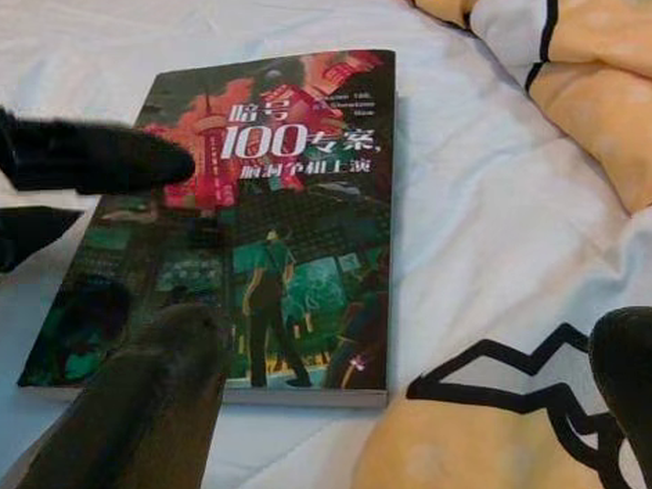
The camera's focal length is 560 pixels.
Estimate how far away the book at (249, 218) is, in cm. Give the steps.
Physical span ≈ 13.8 cm
Endpoints: (94, 216), (392, 221)
Span in pixels = √((392 − 94)² + (221 − 216)²) = 298 px
Depth = focal length × physical span ÷ span in pixels = 560 × 13.8 ÷ 298 = 25.9 cm
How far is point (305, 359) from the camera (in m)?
0.201
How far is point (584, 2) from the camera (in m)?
0.290
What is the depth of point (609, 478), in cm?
15.4
